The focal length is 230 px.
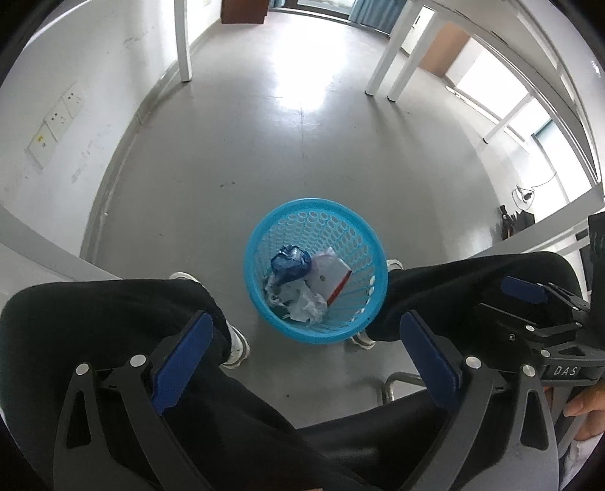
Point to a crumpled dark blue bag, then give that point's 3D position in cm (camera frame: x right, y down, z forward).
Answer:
(289, 264), at (-3.8, 3.1, 53.3)

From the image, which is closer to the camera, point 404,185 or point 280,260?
point 280,260

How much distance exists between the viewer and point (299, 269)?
0.543 m

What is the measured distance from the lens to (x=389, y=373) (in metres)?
0.600

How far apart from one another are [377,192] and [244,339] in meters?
0.662

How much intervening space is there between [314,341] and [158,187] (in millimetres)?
682

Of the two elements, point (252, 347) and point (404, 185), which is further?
point (404, 185)

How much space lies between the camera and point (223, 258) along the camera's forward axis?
62.0 centimetres

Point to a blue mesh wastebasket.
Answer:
(316, 270)

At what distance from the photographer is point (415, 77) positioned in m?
1.419

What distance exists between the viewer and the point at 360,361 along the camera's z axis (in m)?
0.598

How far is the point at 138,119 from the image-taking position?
0.675 metres

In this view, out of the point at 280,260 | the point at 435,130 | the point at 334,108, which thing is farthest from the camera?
the point at 435,130

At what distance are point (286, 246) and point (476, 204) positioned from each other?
1040mm

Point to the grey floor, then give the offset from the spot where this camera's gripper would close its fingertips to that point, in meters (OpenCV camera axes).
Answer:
(264, 150), offset (-0.147, -0.395, 0.645)

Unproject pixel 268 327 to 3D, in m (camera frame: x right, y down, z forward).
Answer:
(-0.098, 0.200, 0.584)

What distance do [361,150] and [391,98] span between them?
604mm

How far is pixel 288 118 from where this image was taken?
0.860 m

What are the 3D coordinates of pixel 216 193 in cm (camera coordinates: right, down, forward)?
(-28.0, -18.2, 68.2)

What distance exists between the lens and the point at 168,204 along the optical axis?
0.635 metres
